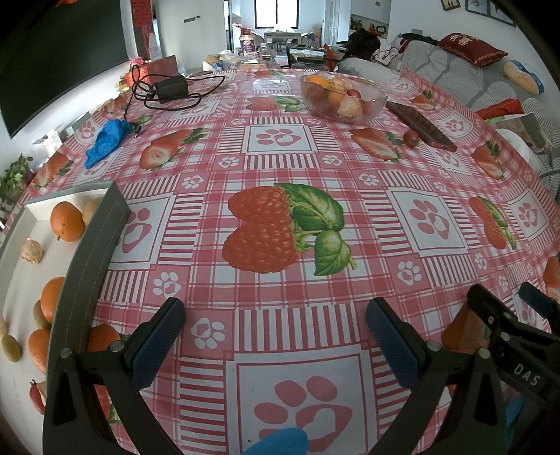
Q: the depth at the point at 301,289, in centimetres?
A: 11.9 cm
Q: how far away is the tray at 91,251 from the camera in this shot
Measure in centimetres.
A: 10.5 cm
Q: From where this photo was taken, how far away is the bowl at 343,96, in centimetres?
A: 20.9 cm
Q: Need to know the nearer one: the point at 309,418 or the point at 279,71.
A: the point at 309,418
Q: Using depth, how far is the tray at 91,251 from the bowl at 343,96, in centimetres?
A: 29.3 cm
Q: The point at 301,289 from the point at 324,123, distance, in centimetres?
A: 22.3 cm
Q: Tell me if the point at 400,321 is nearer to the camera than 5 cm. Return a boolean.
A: false
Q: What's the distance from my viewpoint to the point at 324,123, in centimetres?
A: 24.4 cm
